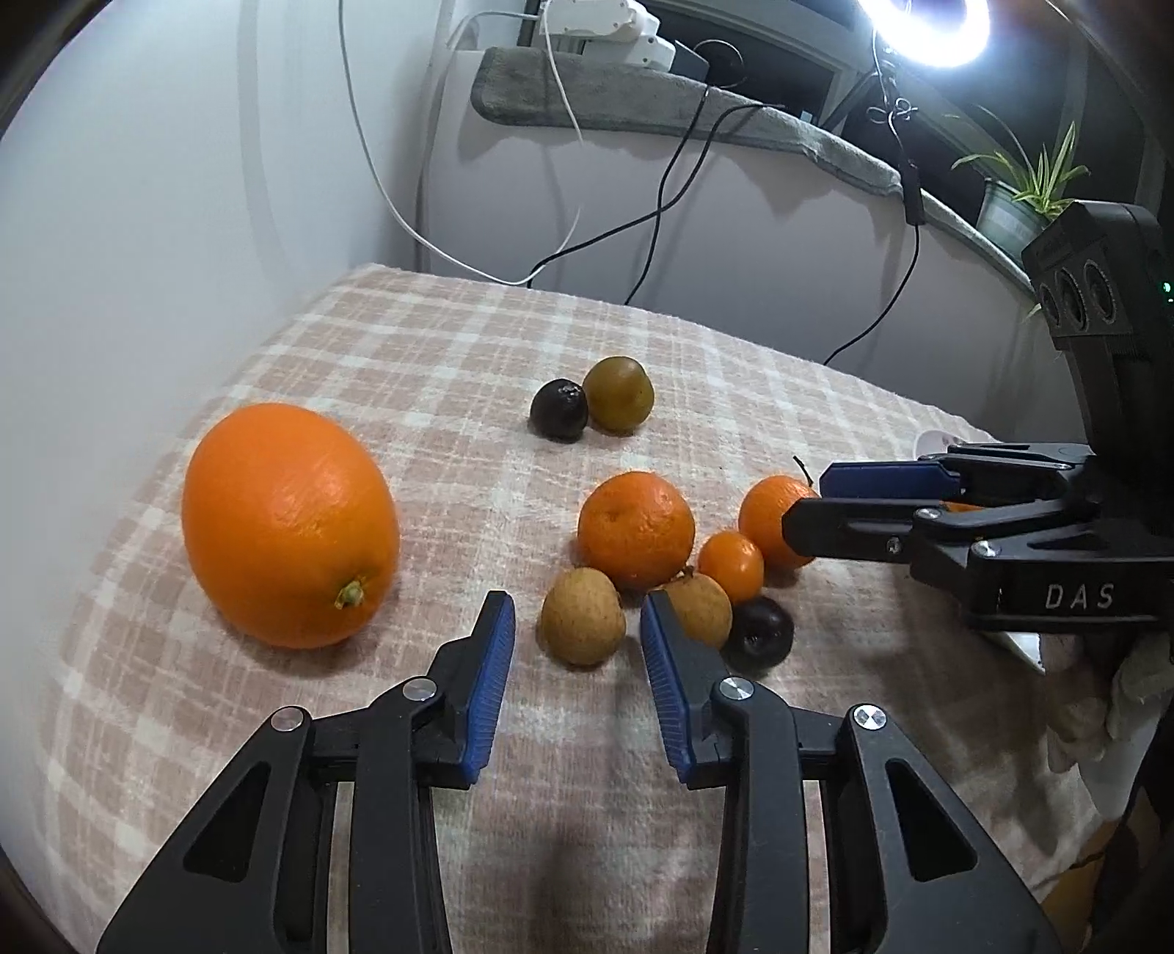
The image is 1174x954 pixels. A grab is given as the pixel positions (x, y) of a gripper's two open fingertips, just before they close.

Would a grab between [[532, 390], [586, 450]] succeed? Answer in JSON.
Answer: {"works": true}

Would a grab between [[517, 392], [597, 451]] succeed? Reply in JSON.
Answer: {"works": true}

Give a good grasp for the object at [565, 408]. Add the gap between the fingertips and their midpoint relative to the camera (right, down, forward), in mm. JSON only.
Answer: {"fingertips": [[500, 387], [623, 452]], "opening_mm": 66, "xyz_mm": [-9, -31, 199]}

